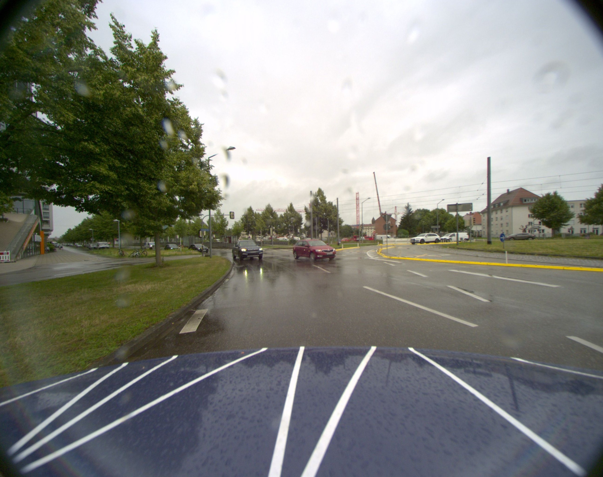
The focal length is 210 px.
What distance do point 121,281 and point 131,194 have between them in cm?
538

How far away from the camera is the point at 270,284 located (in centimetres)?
770

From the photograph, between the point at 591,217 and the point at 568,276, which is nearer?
the point at 568,276

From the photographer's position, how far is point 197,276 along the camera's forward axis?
9909 millimetres

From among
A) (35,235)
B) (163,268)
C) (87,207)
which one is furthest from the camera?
(35,235)

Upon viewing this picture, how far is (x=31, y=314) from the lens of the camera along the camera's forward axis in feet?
17.7

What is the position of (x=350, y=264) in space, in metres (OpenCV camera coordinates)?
(2.67, 1.32, 11.78)

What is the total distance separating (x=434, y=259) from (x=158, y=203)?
13755mm

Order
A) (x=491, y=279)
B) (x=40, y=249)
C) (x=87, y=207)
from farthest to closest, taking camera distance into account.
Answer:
1. (x=40, y=249)
2. (x=87, y=207)
3. (x=491, y=279)

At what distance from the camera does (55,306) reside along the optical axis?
241 inches

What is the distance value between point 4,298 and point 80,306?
4275 mm

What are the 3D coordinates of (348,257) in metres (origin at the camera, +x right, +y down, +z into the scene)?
(3.40, 1.21, 15.76)

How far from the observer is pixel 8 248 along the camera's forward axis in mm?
22412

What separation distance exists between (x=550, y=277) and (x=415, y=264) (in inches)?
180

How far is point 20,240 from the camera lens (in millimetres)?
24565

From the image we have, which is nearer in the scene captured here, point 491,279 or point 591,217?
point 491,279

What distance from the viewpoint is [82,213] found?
7.78 m

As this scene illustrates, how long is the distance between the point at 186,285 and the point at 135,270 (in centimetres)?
871

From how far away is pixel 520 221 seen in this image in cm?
7540

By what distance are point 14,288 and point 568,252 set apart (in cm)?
2504

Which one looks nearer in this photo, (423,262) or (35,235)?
(423,262)

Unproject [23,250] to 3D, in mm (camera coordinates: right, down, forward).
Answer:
(-30928, 1113, 23475)

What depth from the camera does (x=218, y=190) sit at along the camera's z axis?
12920 millimetres
